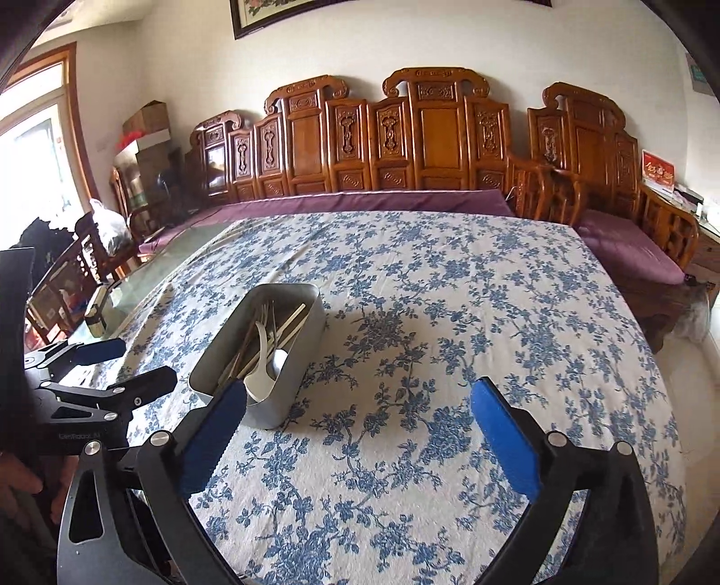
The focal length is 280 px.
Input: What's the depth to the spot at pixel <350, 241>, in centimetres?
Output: 61.7 cm
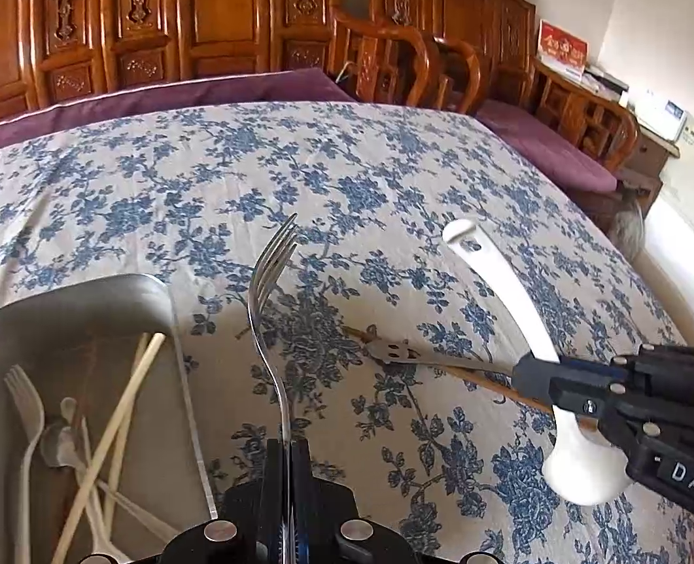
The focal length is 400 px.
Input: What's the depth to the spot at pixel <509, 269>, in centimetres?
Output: 14.7 cm
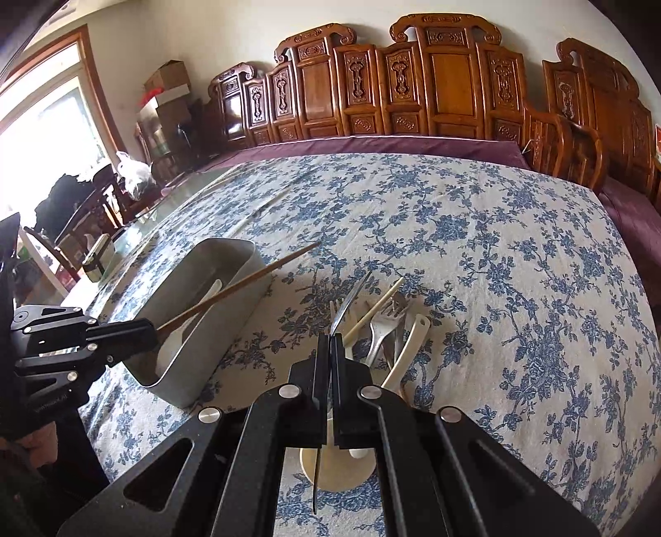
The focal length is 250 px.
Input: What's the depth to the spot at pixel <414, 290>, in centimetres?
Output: 25.9 cm
